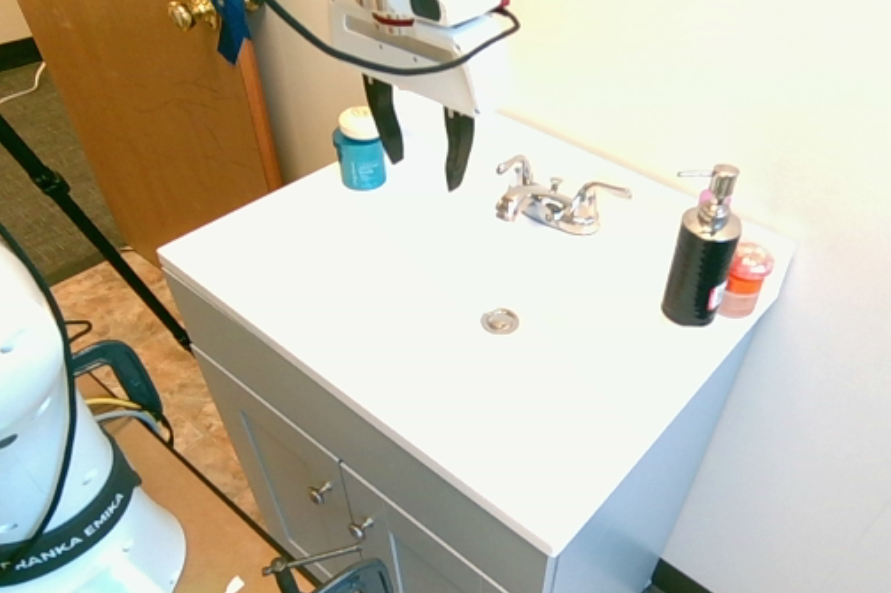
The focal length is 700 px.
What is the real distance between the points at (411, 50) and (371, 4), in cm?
5.1
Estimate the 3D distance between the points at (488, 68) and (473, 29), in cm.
3.2
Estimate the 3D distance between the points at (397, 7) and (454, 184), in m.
0.171
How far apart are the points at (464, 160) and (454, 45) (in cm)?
12.4
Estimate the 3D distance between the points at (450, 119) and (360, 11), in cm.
12.4
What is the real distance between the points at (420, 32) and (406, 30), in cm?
1.8
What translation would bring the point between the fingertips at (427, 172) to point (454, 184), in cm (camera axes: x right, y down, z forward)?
3.0, 2.1, -3.5
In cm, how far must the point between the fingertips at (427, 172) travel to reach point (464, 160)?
6.2
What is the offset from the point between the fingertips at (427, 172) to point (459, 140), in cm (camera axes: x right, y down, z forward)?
3.8, -1.2, -7.1
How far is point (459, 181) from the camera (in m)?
0.690
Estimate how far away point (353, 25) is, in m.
0.647
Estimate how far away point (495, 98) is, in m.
0.596
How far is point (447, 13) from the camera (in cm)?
53.9
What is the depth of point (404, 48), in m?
0.614
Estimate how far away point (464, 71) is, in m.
0.579
